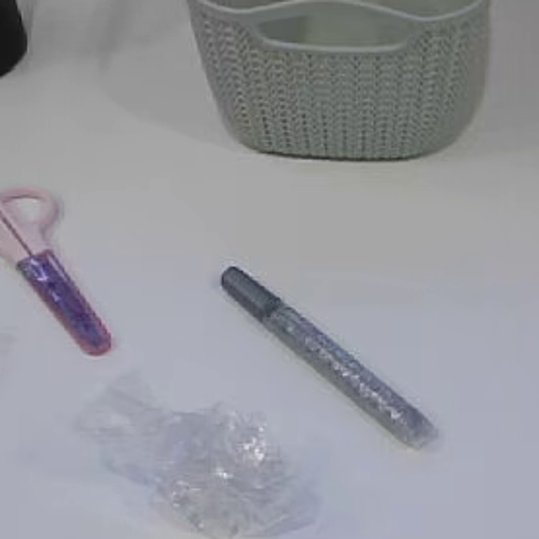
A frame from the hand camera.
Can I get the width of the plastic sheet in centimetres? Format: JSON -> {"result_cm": 5.1}
